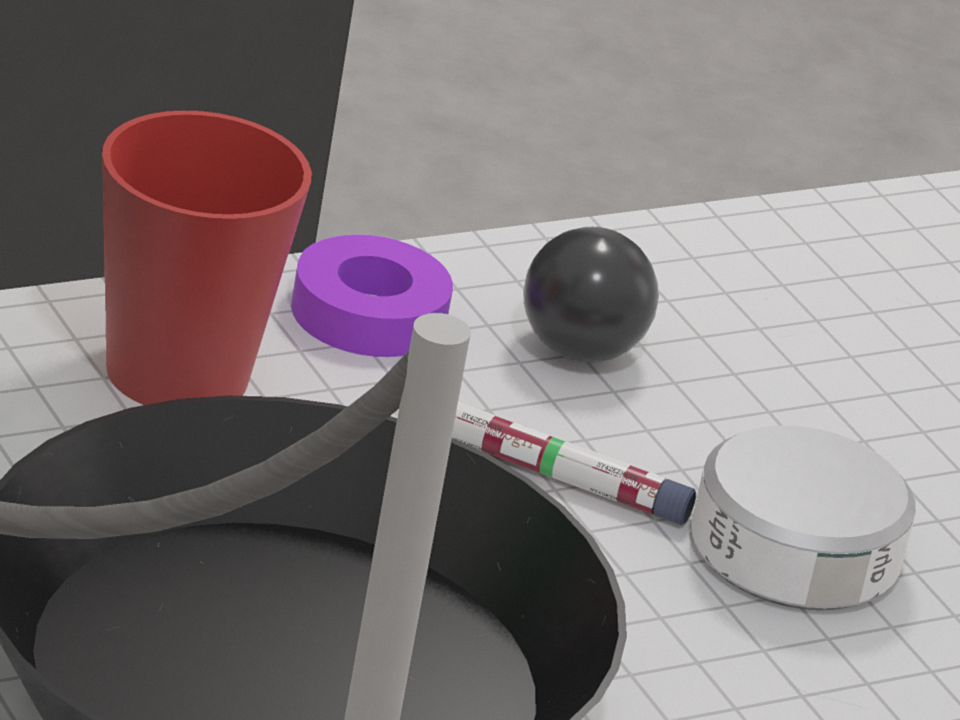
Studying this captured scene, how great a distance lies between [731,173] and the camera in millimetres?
3613

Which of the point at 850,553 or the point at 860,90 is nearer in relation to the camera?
the point at 850,553

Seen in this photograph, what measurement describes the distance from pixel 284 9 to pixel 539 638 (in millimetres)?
1211

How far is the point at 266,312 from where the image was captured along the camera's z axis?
1.69 metres

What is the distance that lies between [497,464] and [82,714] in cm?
23.6

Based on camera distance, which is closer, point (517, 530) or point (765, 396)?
point (517, 530)

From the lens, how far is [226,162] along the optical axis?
5.615ft

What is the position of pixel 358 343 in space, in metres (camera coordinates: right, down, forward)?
(-0.050, -0.007, 1.755)

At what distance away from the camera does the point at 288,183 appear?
169.4cm

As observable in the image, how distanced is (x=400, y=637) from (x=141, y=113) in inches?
58.33

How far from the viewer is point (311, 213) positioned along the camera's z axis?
2.84 metres

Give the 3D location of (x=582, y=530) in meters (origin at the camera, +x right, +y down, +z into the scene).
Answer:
(0.038, 0.064, 1.594)

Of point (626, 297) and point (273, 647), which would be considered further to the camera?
point (626, 297)

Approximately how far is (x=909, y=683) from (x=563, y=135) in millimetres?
2028

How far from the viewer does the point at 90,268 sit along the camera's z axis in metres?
2.80

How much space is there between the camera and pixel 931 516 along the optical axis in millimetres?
1723

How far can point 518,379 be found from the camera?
5.778 feet

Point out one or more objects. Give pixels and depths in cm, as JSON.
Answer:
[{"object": "marker", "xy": [574, 464], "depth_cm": 169.1}]
